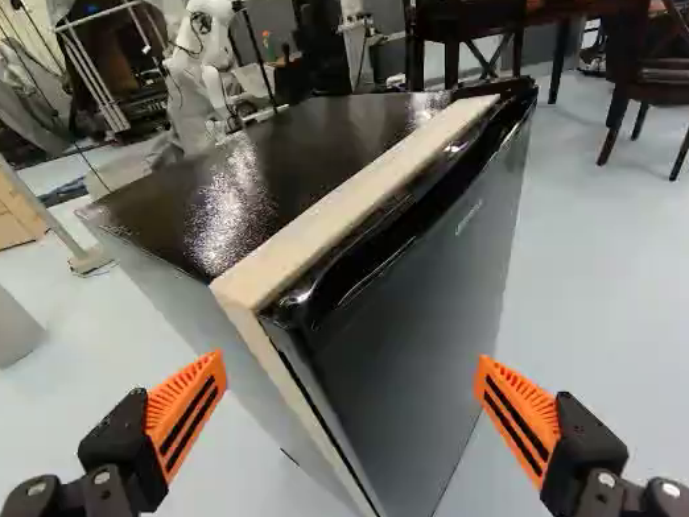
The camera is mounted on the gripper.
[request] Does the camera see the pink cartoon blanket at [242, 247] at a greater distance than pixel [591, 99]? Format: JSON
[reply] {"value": null}
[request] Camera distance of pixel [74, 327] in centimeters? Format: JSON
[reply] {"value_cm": 159.1}
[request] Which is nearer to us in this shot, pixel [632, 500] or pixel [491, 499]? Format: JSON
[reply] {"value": "pixel [632, 500]"}
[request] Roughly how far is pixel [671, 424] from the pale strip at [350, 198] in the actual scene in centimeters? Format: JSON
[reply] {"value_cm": 102.9}
